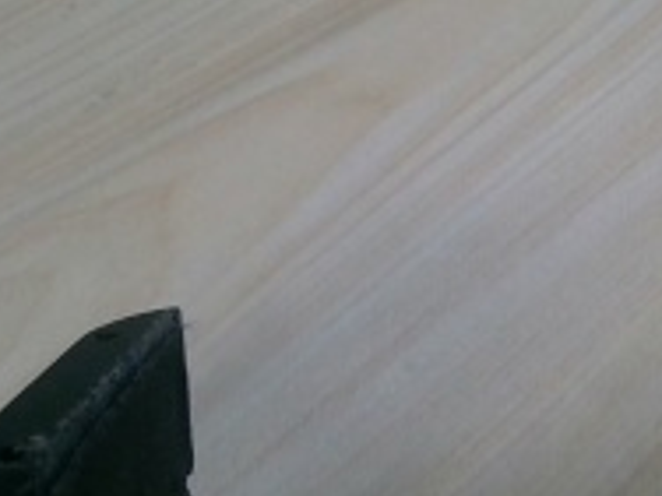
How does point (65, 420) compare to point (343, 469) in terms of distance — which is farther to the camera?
point (343, 469)

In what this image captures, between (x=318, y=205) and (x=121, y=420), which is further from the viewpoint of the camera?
(x=318, y=205)

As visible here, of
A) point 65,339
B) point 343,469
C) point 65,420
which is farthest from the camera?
point 65,339

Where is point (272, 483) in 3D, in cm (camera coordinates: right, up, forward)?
(-1.0, -4.2, 13.5)

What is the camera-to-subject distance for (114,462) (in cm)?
7.6

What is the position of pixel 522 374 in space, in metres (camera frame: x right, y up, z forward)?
(0.036, -0.024, 0.139)

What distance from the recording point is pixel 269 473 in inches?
5.34

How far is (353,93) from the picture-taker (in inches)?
7.12

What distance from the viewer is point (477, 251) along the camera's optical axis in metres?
0.154

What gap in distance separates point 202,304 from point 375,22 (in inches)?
3.33

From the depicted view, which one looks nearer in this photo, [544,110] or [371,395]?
[371,395]

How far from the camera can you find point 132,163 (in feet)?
0.581

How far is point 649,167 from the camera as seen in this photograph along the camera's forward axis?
16.1cm

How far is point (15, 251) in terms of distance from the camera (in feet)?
0.551

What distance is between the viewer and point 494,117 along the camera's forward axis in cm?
17.2

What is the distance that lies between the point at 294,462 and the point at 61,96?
10.8 centimetres

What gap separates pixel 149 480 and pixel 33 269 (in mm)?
93

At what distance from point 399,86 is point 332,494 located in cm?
9.6

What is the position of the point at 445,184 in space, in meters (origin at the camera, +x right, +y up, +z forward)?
(0.025, 0.013, 0.164)

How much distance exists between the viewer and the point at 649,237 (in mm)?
151

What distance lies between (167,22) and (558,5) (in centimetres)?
9.7

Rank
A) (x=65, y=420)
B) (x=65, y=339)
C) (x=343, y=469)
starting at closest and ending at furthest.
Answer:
(x=65, y=420) → (x=343, y=469) → (x=65, y=339)

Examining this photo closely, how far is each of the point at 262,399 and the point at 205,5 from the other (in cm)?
10.9
